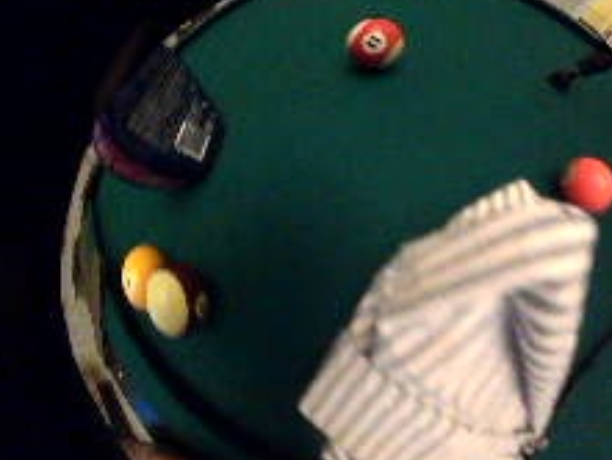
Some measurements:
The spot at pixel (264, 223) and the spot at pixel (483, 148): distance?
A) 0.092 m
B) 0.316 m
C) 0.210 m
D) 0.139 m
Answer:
C) 0.210 m
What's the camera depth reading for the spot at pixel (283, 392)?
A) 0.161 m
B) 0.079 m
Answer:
A) 0.161 m
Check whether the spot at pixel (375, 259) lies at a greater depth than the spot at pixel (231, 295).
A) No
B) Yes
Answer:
A) No
